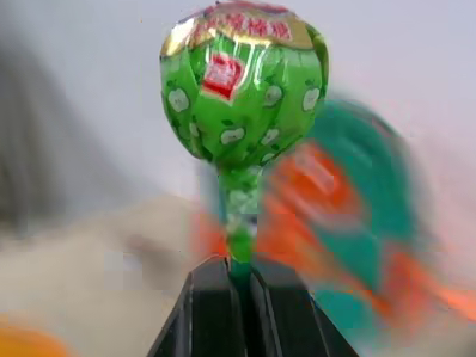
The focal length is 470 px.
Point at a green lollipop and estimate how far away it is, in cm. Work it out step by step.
Location: (244, 66)
Edges: (162, 89), (288, 147)
Apparent size = √((288 - 162)² + (147 - 89)²) = 139 px
True size ≈ 2.7 cm
Distance from the camera = focal length × true size / apparent size = 470 × 2.7 / 139 = 9.1 cm
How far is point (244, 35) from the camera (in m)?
0.09
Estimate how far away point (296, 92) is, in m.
0.09
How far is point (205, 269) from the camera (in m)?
0.09
